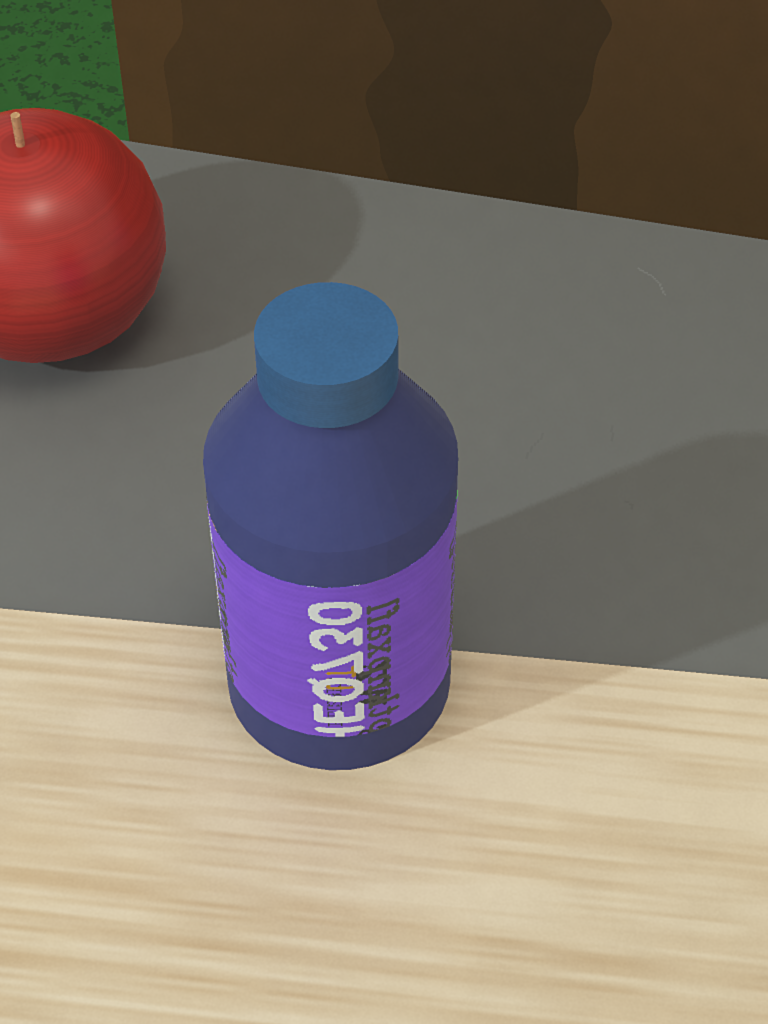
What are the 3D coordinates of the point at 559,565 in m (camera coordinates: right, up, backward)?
(0.047, -0.014, -0.543)

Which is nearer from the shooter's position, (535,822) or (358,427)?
(358,427)

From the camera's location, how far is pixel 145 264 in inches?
22.19

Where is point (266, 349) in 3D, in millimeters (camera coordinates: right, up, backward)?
(-24, 33, -419)

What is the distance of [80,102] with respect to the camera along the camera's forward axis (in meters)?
1.796

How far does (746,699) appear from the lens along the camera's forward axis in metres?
0.512

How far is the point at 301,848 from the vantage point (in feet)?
1.591

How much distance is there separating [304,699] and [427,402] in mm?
79

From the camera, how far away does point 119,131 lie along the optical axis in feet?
5.808

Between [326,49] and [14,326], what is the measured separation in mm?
362

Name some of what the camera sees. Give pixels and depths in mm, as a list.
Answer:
- bottle (333, 535): 432 mm

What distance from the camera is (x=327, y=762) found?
496 mm

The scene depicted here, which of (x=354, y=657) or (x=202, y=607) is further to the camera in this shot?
(x=202, y=607)

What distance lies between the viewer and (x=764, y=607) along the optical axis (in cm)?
53.4

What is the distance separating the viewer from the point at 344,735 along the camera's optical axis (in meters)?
0.487

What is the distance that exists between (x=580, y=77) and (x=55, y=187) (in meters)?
0.367

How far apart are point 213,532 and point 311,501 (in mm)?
37

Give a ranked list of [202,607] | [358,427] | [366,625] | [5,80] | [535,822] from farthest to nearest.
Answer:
[5,80] > [202,607] > [535,822] > [366,625] > [358,427]
